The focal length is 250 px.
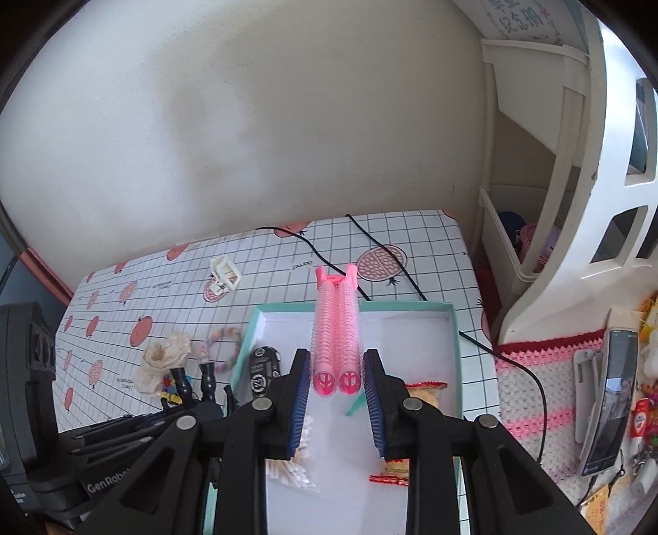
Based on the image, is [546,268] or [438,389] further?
[438,389]

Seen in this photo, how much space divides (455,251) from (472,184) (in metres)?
0.184

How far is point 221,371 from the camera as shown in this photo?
29.3 cm

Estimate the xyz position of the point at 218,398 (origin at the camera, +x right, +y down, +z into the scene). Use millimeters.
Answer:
(-144, 135, 271)

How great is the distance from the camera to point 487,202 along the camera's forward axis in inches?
13.76

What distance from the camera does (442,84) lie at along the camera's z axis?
0.260 meters

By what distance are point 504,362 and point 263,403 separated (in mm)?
256

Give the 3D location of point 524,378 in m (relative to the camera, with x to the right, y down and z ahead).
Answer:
(0.207, 0.096, 0.205)

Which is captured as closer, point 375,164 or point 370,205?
point 375,164

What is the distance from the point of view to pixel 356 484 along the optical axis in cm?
18.5

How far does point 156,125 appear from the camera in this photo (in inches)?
12.97

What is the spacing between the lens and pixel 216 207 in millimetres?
510

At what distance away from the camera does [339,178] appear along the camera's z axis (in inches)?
17.21

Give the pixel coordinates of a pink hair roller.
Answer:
(336, 329)

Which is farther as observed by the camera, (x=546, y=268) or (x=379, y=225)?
(x=379, y=225)

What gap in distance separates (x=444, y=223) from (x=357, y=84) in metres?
0.257

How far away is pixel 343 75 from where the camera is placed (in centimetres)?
27.7

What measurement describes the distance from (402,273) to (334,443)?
21.9 cm
